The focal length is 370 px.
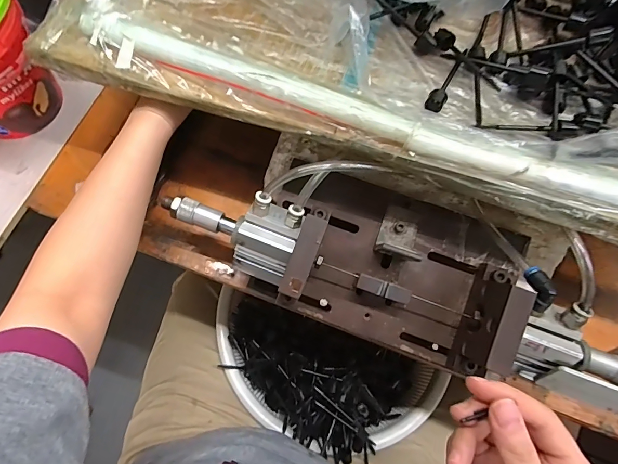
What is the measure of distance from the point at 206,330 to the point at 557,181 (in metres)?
0.465

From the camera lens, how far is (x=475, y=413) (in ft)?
0.750

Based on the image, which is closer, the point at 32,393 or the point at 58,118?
the point at 32,393

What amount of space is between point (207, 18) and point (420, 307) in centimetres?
34.5

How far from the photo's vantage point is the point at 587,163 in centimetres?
30.7

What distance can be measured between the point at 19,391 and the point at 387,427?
49.1 centimetres

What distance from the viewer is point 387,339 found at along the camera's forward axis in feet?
1.240

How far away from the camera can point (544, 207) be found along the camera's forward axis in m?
0.309

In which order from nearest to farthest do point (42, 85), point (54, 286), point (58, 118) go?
point (54, 286), point (42, 85), point (58, 118)

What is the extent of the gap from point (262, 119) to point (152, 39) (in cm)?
12.0

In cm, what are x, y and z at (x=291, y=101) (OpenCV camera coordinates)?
(-1.5, -10.7, 30.4)

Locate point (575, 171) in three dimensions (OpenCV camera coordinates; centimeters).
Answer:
(20.3, -4.6, 30.2)

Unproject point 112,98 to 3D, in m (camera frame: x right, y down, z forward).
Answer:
(-0.255, -0.173, 0.463)

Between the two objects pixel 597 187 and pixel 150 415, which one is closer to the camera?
pixel 597 187

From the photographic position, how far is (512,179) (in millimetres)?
302

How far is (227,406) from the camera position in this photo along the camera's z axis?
496 mm

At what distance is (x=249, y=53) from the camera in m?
0.329

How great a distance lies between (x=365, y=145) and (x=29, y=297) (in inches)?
11.13

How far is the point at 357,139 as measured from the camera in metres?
0.307

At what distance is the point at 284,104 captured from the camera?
30.6cm

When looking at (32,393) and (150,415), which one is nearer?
(32,393)

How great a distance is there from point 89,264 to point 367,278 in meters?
0.240

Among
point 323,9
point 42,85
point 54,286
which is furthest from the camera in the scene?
point 42,85
